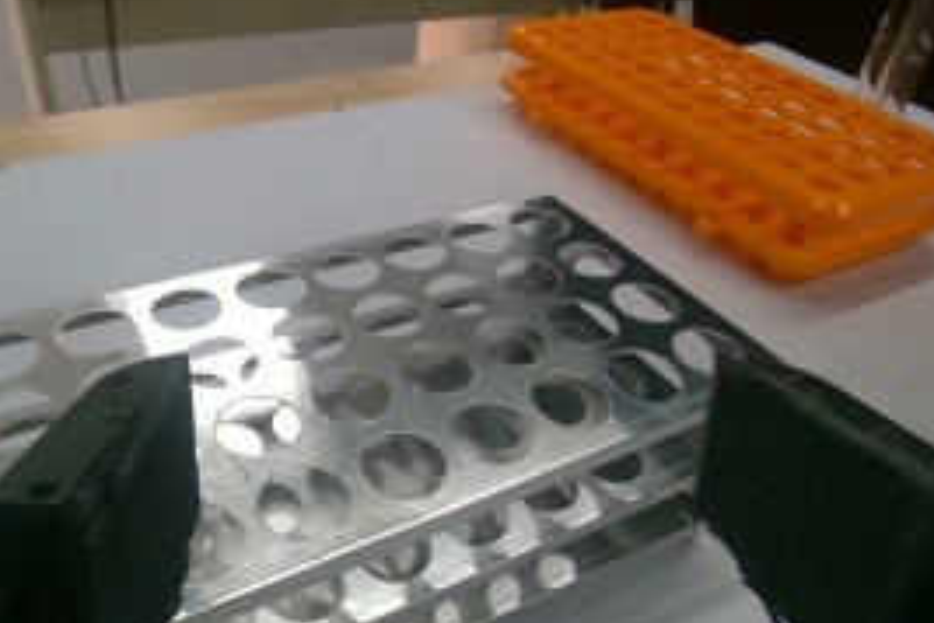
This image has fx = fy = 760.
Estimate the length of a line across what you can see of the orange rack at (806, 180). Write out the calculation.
Real size ≈ 23.4 cm
Opposite edges: (520, 54), (922, 235)
Size in the image = √((922 − 520)² + (235 − 54)²) = 441 px
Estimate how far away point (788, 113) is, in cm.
38.7
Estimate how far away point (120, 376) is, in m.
0.09
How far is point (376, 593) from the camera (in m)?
0.17
